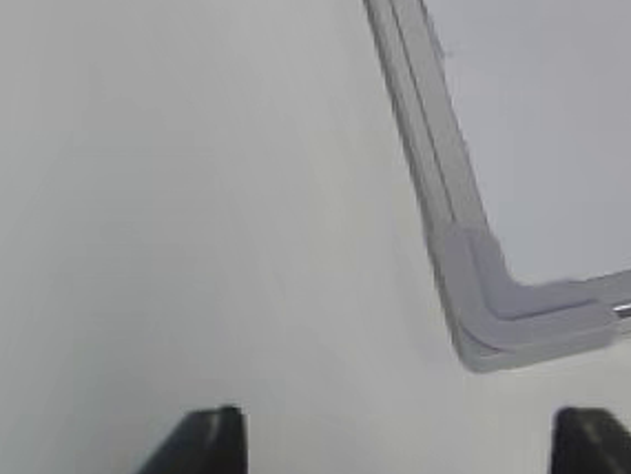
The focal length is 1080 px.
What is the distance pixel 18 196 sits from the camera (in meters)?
0.368

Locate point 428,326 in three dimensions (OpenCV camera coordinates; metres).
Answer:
(0.035, 0.028, 0.334)

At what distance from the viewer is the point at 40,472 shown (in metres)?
0.324

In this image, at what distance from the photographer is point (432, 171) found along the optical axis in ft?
1.161

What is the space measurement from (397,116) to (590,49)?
0.230ft

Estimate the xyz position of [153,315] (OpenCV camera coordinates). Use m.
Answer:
(-0.050, 0.025, 0.343)

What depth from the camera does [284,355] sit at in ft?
1.091

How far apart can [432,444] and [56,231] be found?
0.463ft

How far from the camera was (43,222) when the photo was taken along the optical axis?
0.363 m

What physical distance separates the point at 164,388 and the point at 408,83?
13.2 cm

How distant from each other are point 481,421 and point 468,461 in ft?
0.041

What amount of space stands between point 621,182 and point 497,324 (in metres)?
0.064

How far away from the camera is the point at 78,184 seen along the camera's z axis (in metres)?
0.368

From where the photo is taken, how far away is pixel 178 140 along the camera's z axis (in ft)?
1.223

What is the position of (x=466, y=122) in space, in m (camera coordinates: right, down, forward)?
(0.050, -0.038, 0.359)

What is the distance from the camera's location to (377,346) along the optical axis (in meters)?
0.332

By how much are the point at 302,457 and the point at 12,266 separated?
0.115 meters

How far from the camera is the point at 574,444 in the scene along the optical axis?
105 millimetres
